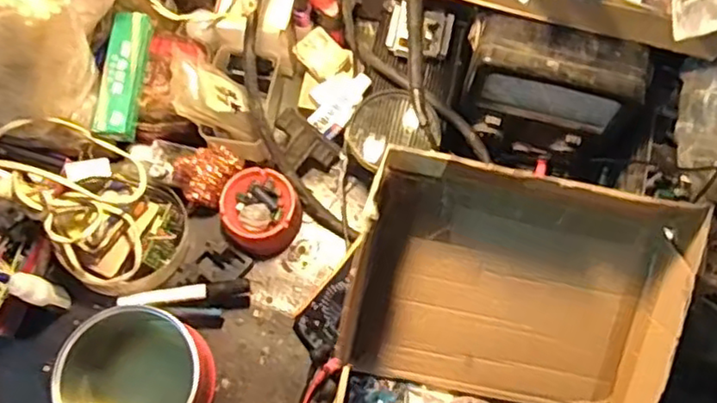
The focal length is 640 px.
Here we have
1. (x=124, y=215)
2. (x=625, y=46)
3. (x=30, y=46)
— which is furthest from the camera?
(x=124, y=215)

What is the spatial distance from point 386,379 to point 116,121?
0.378 m

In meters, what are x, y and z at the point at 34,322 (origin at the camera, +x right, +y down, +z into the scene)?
(-0.343, 0.128, 0.681)

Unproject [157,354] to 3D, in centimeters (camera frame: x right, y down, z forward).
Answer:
(-22.8, 17.3, 73.0)

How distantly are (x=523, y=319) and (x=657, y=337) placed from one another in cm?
10.8

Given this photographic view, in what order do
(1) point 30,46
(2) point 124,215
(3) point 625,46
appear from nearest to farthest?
(1) point 30,46 → (3) point 625,46 → (2) point 124,215

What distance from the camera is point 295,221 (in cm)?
70.4

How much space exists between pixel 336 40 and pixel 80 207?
33.3 cm

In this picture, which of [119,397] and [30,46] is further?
[119,397]

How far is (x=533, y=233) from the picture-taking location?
56.1 cm

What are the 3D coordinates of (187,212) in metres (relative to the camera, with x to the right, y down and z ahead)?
(-0.186, 0.012, 0.701)

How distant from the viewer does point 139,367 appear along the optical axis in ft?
2.332

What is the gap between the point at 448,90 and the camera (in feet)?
2.343

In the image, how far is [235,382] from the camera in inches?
25.99

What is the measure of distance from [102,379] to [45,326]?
86 millimetres

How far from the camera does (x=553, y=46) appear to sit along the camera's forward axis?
0.591 m

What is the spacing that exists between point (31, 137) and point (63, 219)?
8.9 centimetres

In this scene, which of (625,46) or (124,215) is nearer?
(625,46)

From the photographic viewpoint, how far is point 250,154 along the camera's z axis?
740mm

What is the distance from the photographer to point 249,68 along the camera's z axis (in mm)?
647

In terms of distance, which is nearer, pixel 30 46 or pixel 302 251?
pixel 30 46

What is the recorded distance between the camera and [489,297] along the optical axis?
0.576m

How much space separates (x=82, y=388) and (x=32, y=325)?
0.094 meters
